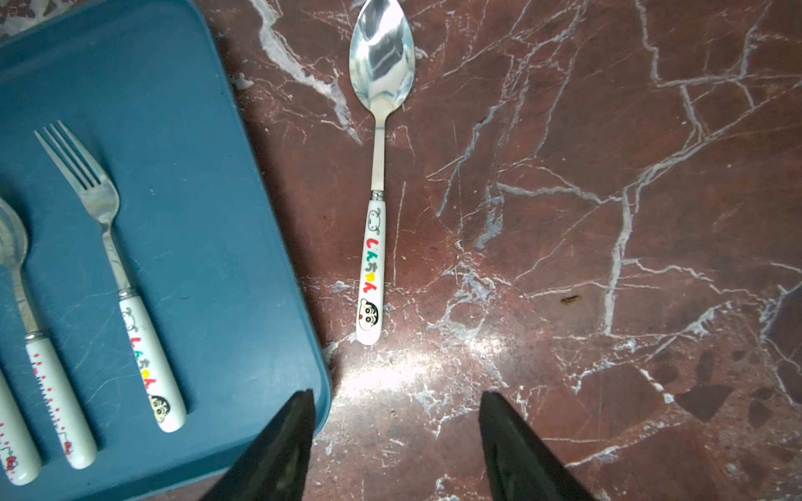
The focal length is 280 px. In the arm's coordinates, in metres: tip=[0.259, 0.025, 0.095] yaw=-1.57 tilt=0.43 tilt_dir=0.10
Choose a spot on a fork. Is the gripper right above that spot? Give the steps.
Fork: at (87, 178)
Going straight down, the gripper lands at: (402, 327)
Offset right in the image ≈ -0.195 m
Offset up in the image ≈ 0.086 m
Image right, in the arm's axes = (cos(yaw), sin(yaw)) = (cos(-1.57), sin(-1.57)) = (0.001, -1.000)
Image up, in the arm's axes = (-sin(yaw), cos(yaw)) = (1.000, 0.001)
Move = offset right × image right + offset up × image up = -0.195 × (0.001, -1.000) + 0.086 × (1.000, 0.001) = (0.086, 0.195) m
New position = tip + move = (0.259, 0.025) + (0.086, 0.195) = (0.345, 0.220) m
Distance to move = √(0.086² + 0.195²) = 0.213 m
Lined up (within 0.02 m)? 0.213 ≥ 0.02, so no
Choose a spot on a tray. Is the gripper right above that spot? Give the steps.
Tray: at (118, 68)
Going straight down, the gripper lands at: (402, 327)
Offset right in the image ≈ -0.175 m
Offset up in the image ≈ 0.148 m
Image right, in the arm's axes = (cos(yaw), sin(yaw)) = (cos(-1.57), sin(-1.57)) = (0.001, -1.000)
Image up, in the arm's axes = (-sin(yaw), cos(yaw)) = (1.000, 0.001)
Move = offset right × image right + offset up × image up = -0.175 × (0.001, -1.000) + 0.148 × (1.000, 0.001) = (0.148, 0.175) m
New position = tip + move = (0.259, 0.025) + (0.148, 0.175) = (0.407, 0.200) m
Distance to move = √(0.148² + 0.175²) = 0.229 m
Lined up (within 0.02 m)? 0.229 ≥ 0.02, so no
